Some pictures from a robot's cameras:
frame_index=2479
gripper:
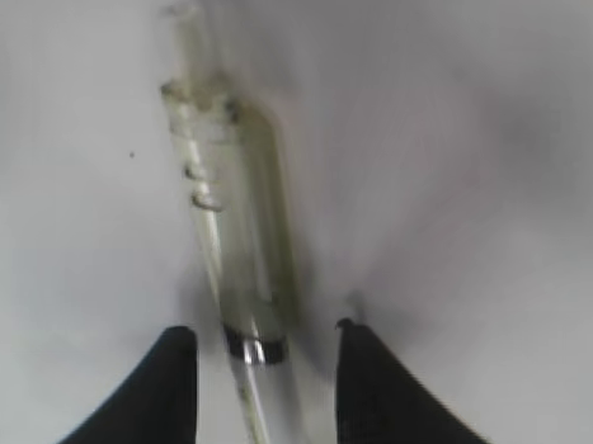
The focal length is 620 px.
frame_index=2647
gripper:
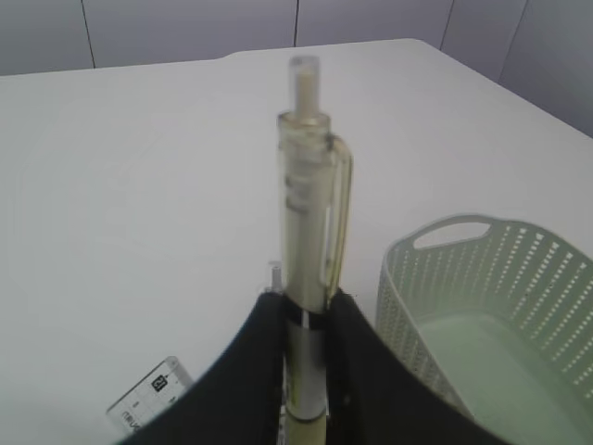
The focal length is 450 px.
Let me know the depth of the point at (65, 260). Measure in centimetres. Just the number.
39.1
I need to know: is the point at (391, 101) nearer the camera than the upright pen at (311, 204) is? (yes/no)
no
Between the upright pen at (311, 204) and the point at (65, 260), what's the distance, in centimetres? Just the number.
36.1
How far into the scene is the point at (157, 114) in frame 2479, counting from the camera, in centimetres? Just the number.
10.1
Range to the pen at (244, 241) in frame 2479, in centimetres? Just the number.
10.4
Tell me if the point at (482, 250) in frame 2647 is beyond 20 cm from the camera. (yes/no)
yes
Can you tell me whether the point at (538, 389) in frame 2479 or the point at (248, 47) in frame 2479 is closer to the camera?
point at (248, 47) in frame 2479
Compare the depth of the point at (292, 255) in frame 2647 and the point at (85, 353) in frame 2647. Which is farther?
point at (85, 353) in frame 2647
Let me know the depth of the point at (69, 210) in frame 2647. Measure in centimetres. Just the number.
44.0
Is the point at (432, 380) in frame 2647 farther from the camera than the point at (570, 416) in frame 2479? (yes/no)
yes
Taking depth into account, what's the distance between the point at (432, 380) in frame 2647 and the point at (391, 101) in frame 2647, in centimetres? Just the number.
52.4
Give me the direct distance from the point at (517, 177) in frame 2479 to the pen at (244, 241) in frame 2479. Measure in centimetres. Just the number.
4.6
